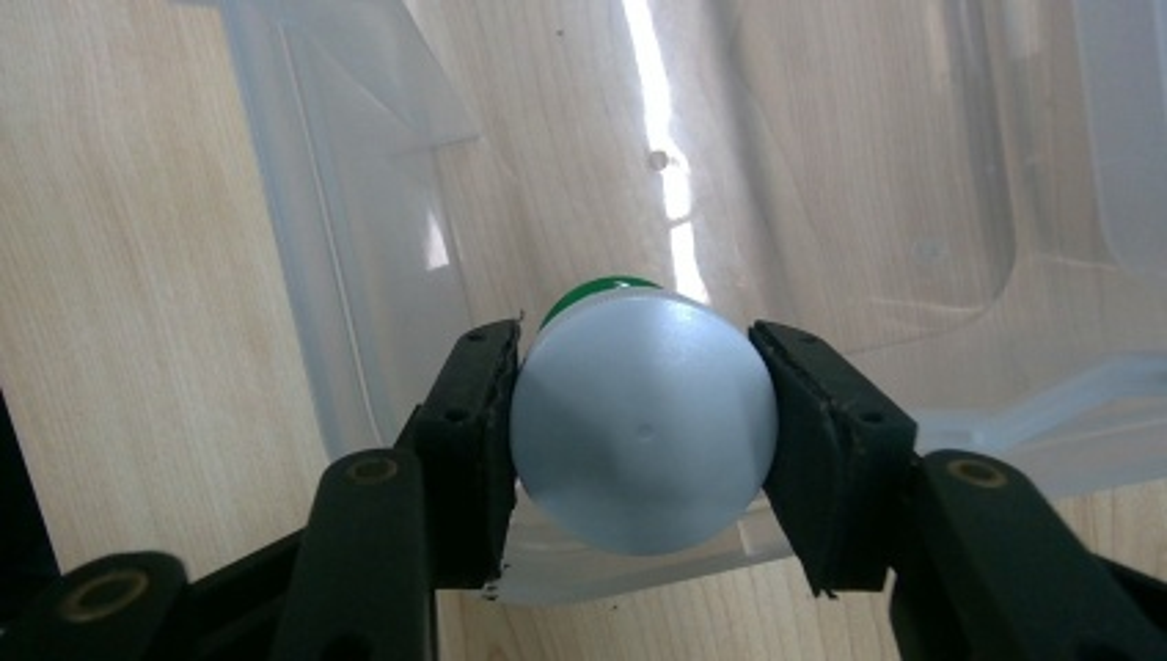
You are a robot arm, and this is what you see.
| the white bottle span across (cm) | 3.9 |
| the white bottle distance to camera (cm) | 8.6 |
